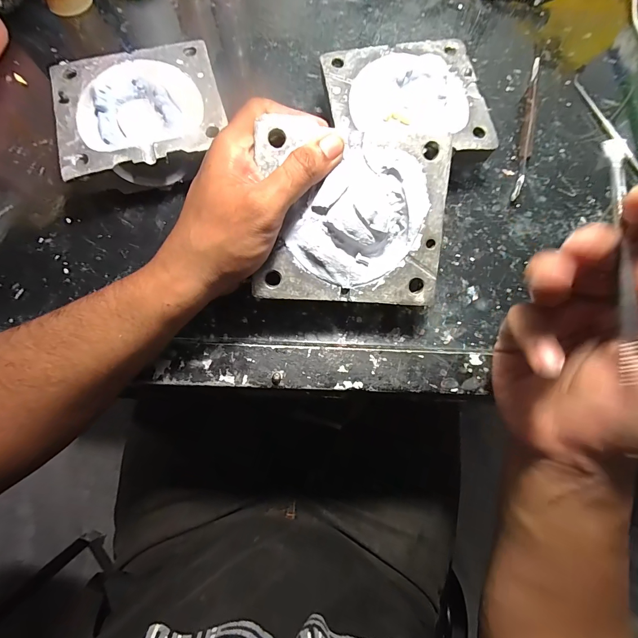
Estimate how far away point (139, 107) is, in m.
0.257
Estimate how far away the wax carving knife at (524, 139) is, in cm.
31.6
